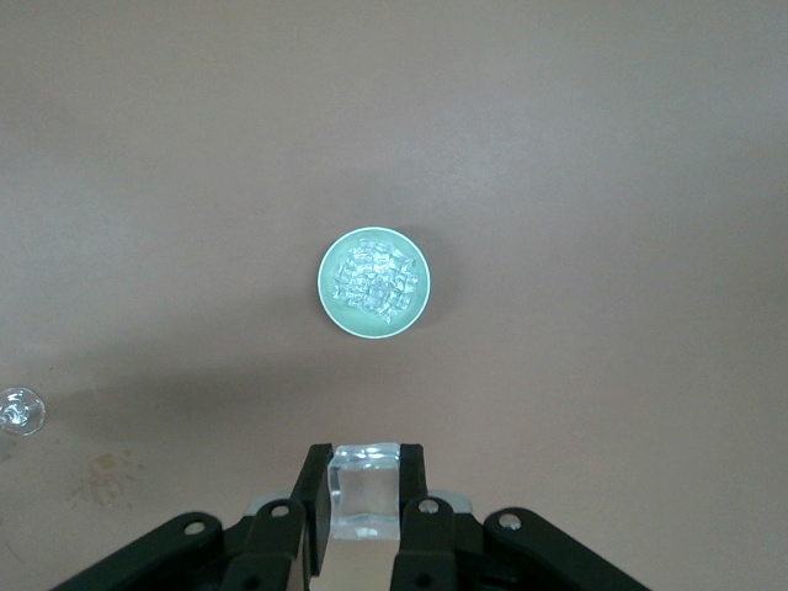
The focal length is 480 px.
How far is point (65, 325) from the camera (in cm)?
63.5
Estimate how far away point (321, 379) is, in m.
0.64
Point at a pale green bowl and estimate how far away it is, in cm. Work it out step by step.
Pixel: (360, 323)
Opposite edges: (318, 282), (429, 282)
Apparent size = 429 − 318 = 111 px
Real size ≈ 13.4 cm
Depth = focal length × real size ÷ apparent size = 480 × 13.4 ÷ 111 = 57.9 cm
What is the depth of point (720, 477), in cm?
66.0
